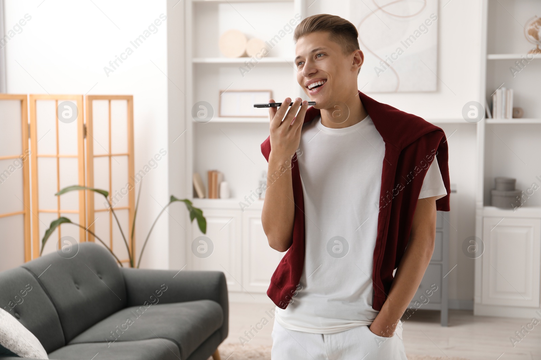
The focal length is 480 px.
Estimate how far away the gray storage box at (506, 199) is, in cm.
367.2
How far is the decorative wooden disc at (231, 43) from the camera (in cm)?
407.4
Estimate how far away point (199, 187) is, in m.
4.215
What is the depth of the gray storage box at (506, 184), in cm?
368.2
